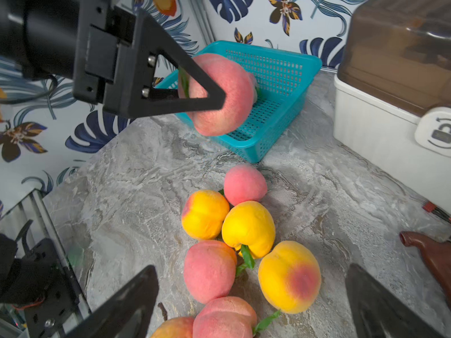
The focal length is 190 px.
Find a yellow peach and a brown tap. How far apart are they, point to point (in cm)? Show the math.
Yellow peach: at (289, 278), depth ≈ 22.4 cm
Brown tap: at (450, 260), depth ≈ 23.9 cm
Difference across the image ≈ 20.5 cm
Depth difference = 23.9 − 22.4 = 1.5 cm
Distance = √(difference across the image² + depth difference²) = √(20.5² + 1.5²) = 20.6 cm
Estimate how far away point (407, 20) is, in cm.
20.2
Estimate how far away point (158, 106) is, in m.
0.14
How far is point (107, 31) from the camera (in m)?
0.12
